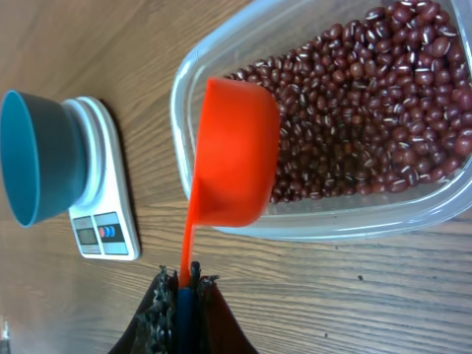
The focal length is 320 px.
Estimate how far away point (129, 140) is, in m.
0.389
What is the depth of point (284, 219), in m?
0.163
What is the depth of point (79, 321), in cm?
56.0
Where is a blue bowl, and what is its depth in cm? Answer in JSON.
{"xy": [41, 140], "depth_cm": 33.2}
